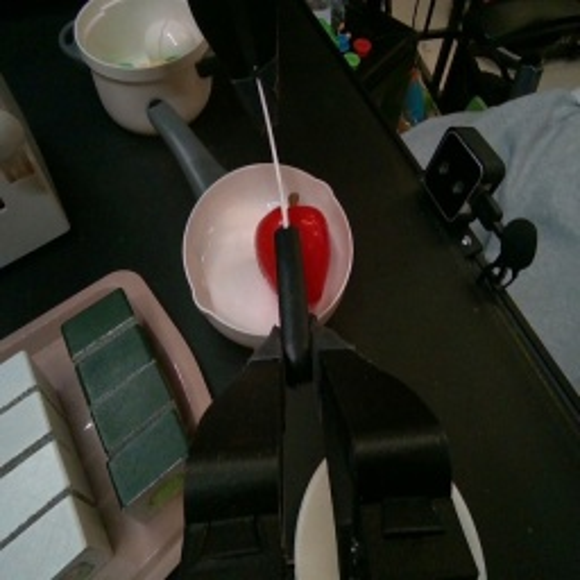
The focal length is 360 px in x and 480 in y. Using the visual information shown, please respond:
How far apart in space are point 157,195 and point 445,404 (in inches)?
10.04

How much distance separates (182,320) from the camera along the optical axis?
252mm

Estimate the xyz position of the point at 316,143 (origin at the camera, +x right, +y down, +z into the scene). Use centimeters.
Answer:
(2.4, -10.9, 34.8)

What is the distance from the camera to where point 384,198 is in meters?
0.32

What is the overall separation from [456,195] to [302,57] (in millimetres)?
230

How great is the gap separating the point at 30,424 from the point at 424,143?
2.200 ft

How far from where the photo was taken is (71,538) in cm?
15.6

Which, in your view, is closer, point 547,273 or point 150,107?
point 150,107

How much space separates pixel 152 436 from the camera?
0.18 metres

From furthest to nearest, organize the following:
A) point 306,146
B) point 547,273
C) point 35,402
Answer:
point 547,273 → point 306,146 → point 35,402

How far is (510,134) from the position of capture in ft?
1.96

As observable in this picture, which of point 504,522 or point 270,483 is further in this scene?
point 504,522

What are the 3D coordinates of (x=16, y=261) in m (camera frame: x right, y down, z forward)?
(-0.206, -0.017, 0.264)

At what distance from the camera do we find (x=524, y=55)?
2.633ft

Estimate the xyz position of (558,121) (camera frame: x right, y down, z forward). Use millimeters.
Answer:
(451, -217, 594)

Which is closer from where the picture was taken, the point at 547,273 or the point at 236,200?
the point at 236,200

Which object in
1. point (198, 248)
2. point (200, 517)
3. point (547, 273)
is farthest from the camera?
point (547, 273)

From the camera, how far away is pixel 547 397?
0.798 feet

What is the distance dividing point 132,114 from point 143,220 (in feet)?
0.26

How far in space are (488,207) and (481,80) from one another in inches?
73.81

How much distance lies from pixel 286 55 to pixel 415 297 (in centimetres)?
27.4

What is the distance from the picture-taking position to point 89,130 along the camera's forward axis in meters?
0.33

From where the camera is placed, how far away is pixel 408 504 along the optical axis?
0.07 meters
